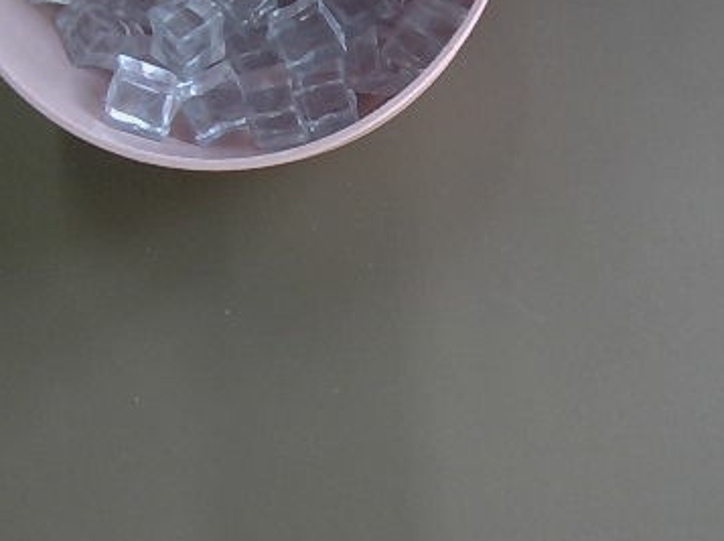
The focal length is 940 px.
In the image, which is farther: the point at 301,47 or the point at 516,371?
the point at 516,371

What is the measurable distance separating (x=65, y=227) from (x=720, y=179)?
289 mm

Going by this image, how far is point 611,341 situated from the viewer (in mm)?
395

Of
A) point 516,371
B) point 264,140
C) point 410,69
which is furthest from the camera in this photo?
point 516,371

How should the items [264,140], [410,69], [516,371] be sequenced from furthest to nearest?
[516,371] → [264,140] → [410,69]

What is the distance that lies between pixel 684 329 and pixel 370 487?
0.499 ft

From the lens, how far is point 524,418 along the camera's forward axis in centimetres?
40.0

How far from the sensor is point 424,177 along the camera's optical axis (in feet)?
1.347

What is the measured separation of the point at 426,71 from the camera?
1.032ft

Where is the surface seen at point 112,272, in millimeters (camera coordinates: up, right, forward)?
(-1, -109, 430)

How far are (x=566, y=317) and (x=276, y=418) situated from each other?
0.439ft

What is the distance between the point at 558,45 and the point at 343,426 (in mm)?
191

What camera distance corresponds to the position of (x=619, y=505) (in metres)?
0.392

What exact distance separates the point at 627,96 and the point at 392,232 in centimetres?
11.9

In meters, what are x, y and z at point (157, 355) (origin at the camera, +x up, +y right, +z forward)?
(-0.037, -0.089, 0.426)

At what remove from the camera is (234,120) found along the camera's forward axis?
14.81 inches

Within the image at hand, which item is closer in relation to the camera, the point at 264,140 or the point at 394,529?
the point at 264,140

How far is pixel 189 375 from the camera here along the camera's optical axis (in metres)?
0.423

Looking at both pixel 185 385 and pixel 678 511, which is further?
pixel 185 385

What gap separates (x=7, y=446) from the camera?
0.435 m

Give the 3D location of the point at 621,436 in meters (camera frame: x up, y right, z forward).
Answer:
(-0.072, 0.111, 0.393)

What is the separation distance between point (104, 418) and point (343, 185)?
14.7cm

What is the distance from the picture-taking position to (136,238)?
16.90 inches
